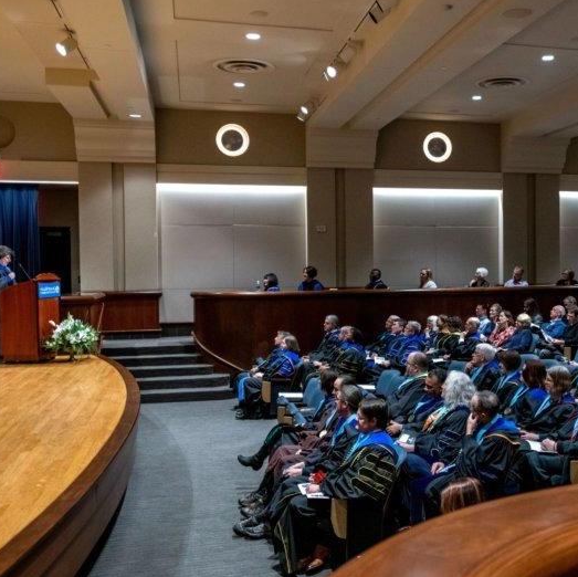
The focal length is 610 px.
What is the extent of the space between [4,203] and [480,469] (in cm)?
948

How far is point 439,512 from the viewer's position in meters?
3.43

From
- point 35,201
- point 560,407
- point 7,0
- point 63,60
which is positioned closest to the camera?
point 560,407

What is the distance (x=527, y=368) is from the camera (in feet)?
16.6

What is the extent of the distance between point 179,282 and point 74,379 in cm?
562

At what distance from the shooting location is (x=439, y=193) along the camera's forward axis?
1201 cm

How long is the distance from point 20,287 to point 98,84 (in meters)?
3.42

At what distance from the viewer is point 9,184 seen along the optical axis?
10440 millimetres

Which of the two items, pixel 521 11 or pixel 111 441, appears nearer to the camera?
pixel 111 441

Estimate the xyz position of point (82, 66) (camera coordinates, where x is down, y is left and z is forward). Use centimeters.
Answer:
(-276, 257, 762)

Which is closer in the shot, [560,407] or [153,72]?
[560,407]

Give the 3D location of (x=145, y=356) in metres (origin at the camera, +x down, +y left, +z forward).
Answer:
(1.00, 2.12, 9.13)

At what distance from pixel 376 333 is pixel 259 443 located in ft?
11.3

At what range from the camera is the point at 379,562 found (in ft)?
2.57

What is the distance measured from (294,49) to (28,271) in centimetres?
595

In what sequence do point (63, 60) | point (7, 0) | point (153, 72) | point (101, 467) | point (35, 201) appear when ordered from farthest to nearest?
point (35, 201) > point (153, 72) > point (63, 60) > point (7, 0) > point (101, 467)

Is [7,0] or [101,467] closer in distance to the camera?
[101,467]

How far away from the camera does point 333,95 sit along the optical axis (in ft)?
29.6

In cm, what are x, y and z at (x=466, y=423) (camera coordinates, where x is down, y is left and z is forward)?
(89, -117, 406)

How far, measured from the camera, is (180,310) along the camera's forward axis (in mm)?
11005

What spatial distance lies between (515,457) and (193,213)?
28.0ft

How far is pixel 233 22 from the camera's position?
6954 millimetres

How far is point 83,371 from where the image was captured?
19.4ft
